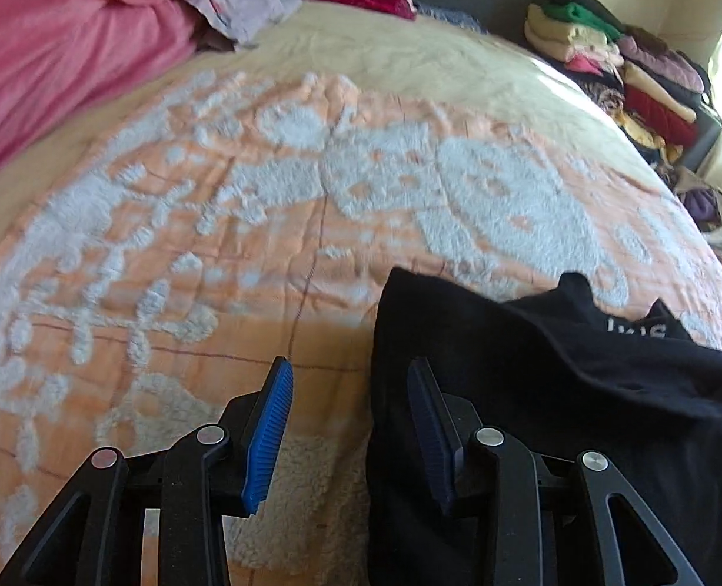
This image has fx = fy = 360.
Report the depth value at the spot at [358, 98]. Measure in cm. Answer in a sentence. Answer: The distance between the lens and the spot at [358, 98] is 39.2 cm.
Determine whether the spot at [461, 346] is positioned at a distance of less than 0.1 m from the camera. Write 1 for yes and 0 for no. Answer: 0
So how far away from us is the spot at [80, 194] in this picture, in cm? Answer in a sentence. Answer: Along the camera's viewing axis, the spot at [80, 194] is 20.1 cm out.
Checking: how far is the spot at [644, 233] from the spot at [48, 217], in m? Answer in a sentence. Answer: From the spot at [644, 233] to the spot at [48, 217] it is 0.639 m.
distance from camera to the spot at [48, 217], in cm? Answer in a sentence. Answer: The distance between the lens and the spot at [48, 217] is 18.4 cm.
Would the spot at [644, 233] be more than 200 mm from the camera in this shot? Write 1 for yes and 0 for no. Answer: 1
